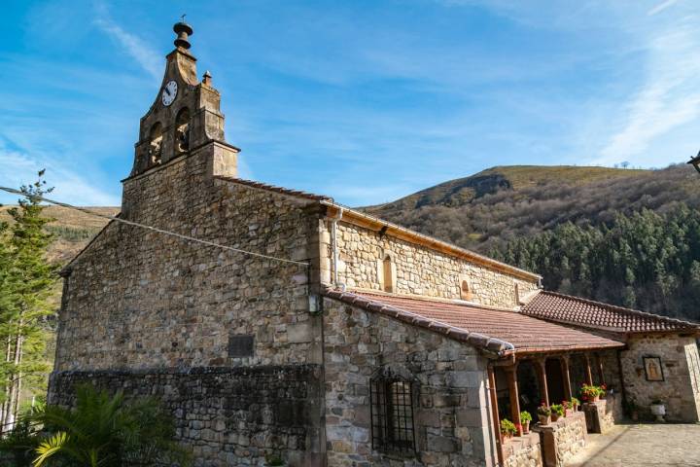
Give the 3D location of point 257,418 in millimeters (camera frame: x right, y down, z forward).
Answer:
(-1850, 3689, 8922)

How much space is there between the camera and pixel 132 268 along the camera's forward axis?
42.2 ft

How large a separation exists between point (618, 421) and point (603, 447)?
4.40 meters

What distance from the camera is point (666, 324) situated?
15438 mm

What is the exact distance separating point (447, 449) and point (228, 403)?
15.8ft

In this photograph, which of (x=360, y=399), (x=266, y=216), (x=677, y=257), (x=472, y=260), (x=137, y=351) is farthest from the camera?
(x=677, y=257)

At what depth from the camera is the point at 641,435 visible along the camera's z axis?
12.3 meters

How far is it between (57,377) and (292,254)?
33.3 ft

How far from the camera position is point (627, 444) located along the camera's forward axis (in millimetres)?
11227

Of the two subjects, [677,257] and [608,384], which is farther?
[677,257]

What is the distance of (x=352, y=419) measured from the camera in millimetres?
7859

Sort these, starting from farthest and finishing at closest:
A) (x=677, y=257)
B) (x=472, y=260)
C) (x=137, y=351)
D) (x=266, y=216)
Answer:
1. (x=677, y=257)
2. (x=472, y=260)
3. (x=137, y=351)
4. (x=266, y=216)

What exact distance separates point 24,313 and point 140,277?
1307 cm

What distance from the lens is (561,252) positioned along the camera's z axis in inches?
1884

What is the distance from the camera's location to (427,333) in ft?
23.8

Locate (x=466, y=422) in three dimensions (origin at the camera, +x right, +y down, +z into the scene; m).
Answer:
(1.75, 2.84, 6.74)

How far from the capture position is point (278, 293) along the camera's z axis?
927 centimetres

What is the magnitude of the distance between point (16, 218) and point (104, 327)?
13.3m

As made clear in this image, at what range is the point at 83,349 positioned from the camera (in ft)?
44.8

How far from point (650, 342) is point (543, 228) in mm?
56584

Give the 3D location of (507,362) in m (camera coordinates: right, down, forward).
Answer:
(2.60, 2.12, 7.38)

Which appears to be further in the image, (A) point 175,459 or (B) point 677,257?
(B) point 677,257

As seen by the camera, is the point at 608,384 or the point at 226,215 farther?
the point at 608,384
